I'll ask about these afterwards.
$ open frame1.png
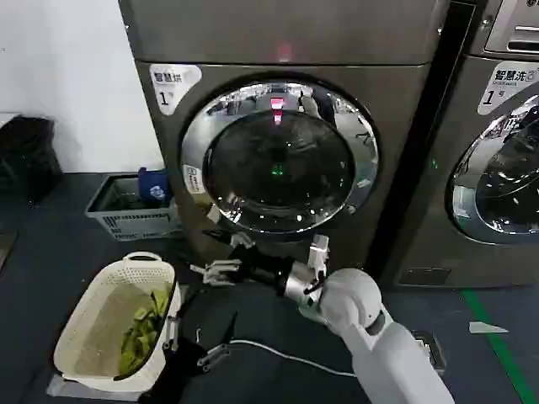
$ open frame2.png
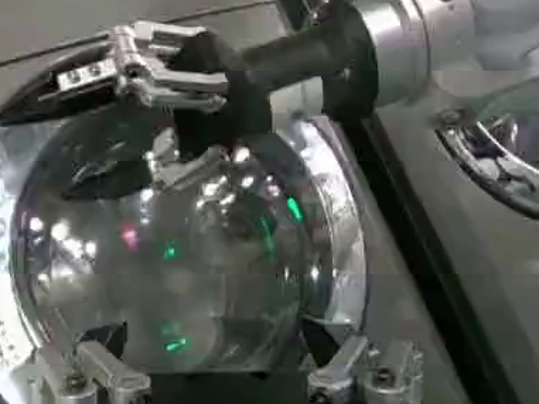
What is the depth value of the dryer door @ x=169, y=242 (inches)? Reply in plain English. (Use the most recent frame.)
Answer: The depth is 23.9 in.
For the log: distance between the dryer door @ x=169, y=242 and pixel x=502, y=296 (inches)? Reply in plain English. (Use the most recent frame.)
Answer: Around 20.1 in.
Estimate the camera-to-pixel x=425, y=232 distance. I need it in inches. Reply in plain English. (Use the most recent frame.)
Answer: Looks like 30.0 in.
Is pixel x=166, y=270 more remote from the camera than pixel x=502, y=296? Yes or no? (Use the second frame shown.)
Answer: no
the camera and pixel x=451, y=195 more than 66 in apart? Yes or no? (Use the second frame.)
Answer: no
